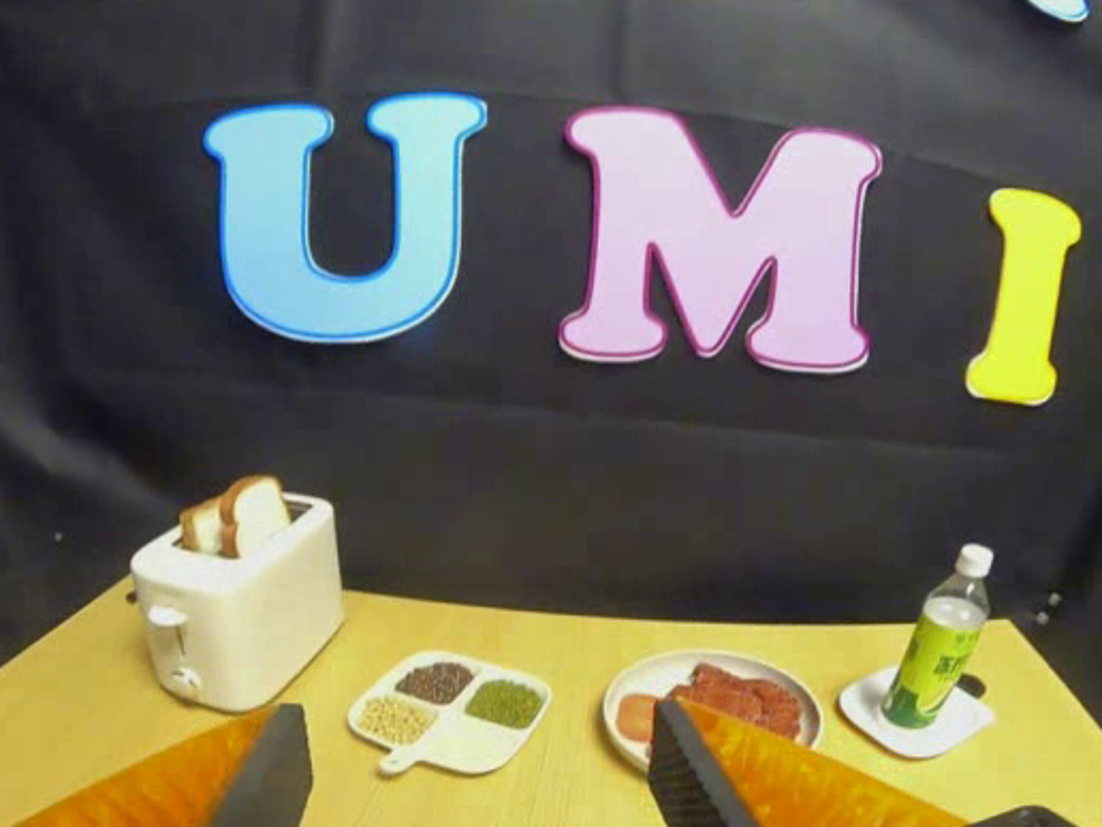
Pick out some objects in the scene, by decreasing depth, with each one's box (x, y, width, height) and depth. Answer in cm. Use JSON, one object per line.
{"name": "blue letter", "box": [203, 92, 282, 252], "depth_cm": 74.1}
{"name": "bread slice", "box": [220, 474, 70, 82], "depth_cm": 63.4}
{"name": "red meat", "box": [668, 662, 133, 75], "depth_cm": 55.4}
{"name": "white toaster", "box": [130, 494, 214, 218], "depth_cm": 54.0}
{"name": "white divided dish", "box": [346, 652, 205, 124], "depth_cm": 54.0}
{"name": "white coaster", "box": [839, 665, 156, 94], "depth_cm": 51.0}
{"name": "green bottle", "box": [884, 545, 109, 184], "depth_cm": 47.6}

